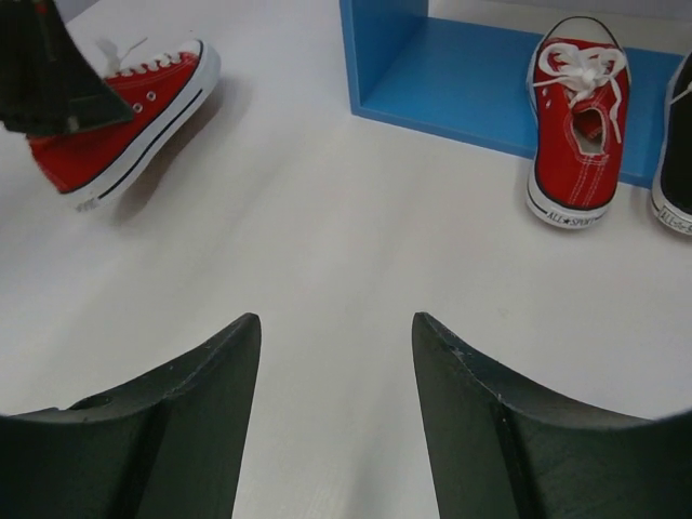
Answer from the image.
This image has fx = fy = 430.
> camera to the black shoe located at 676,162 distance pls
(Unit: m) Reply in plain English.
The depth at the black shoe located at 676,162 is 0.319 meters.
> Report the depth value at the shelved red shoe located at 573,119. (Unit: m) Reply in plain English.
The shelved red shoe located at 573,119 appears at a camera distance of 0.347 meters.
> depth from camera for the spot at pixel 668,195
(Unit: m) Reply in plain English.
The spot at pixel 668,195 has a depth from the camera of 0.315 meters.
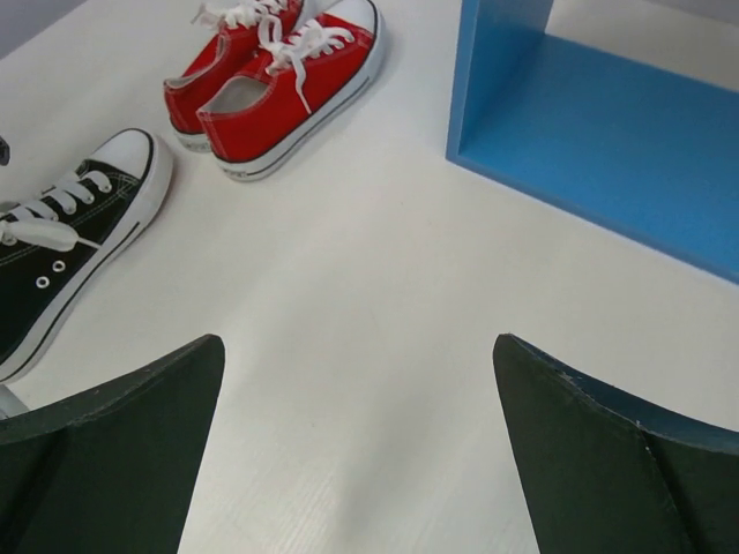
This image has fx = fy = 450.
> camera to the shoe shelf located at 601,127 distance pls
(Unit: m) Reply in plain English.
The depth at the shoe shelf located at 601,127 is 0.411 meters.
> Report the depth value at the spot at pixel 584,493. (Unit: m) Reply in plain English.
The spot at pixel 584,493 appears at a camera distance of 0.089 meters.
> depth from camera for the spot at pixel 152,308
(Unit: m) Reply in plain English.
The spot at pixel 152,308 has a depth from the camera of 0.374 meters.
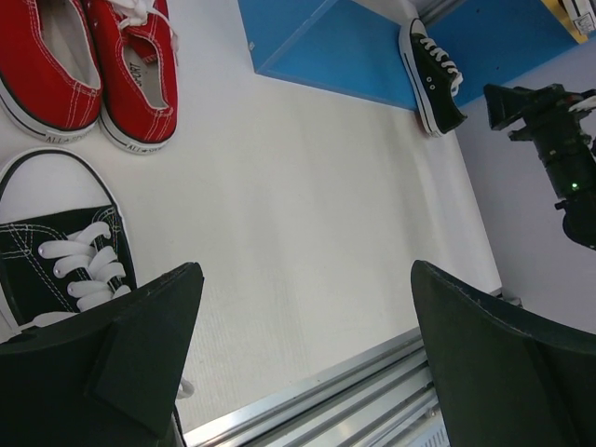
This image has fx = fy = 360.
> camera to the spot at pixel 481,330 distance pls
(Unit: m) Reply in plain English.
The depth at the spot at pixel 481,330 is 0.088 meters.
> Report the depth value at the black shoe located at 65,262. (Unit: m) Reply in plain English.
The black shoe located at 65,262 appears at a camera distance of 0.233 meters.
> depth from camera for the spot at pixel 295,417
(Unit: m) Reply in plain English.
The spot at pixel 295,417 has a depth from the camera of 0.381 meters.
